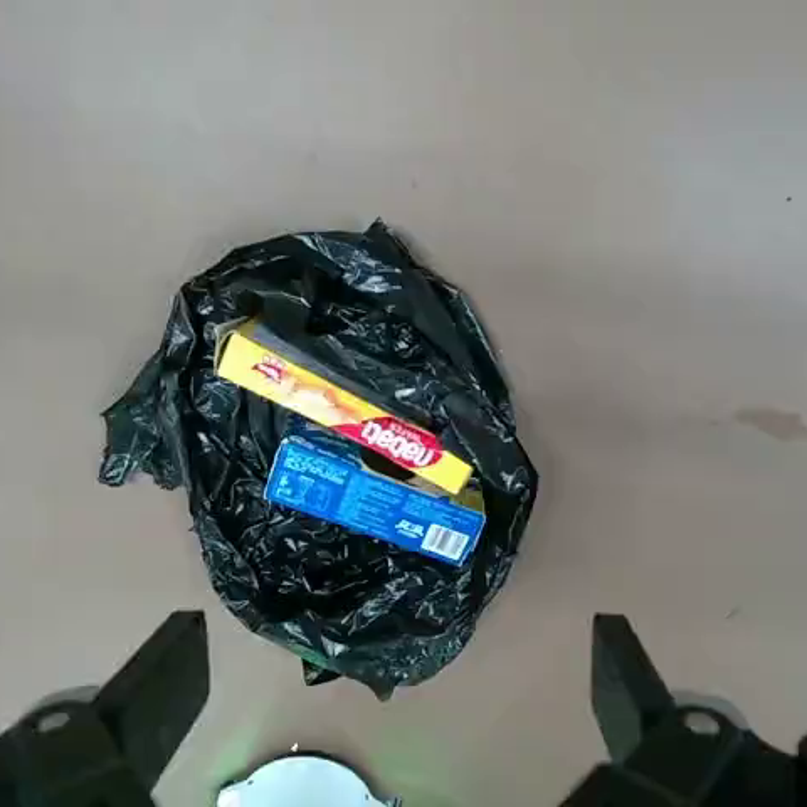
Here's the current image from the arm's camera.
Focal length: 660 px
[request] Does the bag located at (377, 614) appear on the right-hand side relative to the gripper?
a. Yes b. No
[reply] b
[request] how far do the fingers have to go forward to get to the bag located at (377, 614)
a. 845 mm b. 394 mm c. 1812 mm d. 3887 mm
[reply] b
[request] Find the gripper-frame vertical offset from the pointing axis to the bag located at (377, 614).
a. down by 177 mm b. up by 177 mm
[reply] a
